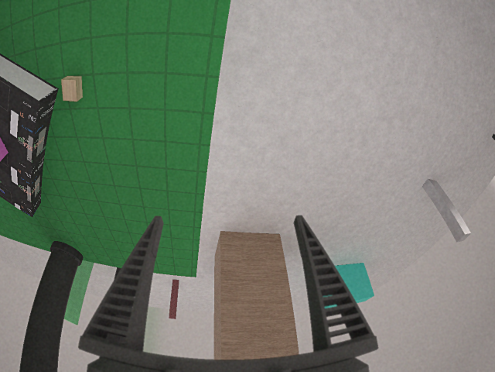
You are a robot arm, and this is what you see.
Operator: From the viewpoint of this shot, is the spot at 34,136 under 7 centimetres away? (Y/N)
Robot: N
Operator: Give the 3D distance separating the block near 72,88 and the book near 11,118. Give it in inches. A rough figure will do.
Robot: about 4 inches
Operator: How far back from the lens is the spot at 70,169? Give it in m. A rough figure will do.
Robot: about 0.22 metres
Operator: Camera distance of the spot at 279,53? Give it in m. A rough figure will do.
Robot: about 0.86 metres
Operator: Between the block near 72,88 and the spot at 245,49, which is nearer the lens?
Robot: the block near 72,88
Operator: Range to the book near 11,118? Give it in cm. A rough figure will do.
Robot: about 12 centimetres
